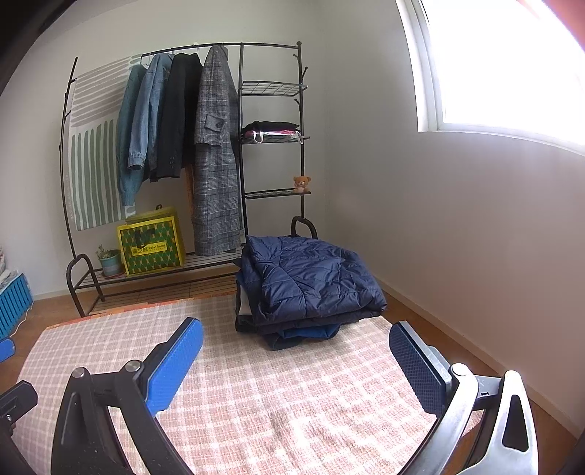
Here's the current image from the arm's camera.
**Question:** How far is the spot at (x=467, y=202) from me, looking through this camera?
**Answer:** 70.5 cm

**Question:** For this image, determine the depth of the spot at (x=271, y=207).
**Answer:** 152.4 cm

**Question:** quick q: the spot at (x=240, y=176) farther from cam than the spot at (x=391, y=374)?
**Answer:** Yes

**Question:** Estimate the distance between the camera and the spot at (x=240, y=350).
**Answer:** 45.2 cm

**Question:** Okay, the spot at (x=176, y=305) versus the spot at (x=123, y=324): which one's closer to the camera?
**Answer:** The spot at (x=123, y=324)

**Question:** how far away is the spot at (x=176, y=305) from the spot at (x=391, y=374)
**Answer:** 59.3 cm

